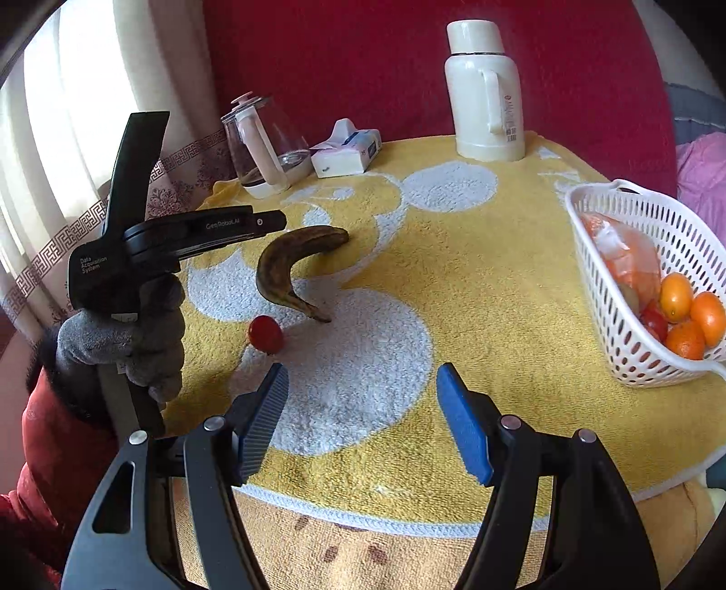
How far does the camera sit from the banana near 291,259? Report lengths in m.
0.24 m.
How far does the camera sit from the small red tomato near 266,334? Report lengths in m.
0.20 m.
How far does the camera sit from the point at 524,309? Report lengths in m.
0.18 m.
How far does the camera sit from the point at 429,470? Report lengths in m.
0.12 m.
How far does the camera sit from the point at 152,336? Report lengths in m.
0.14 m.
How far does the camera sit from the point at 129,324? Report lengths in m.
0.12 m.
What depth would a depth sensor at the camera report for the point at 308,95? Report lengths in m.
The camera is 0.74 m from the point at 308,95.
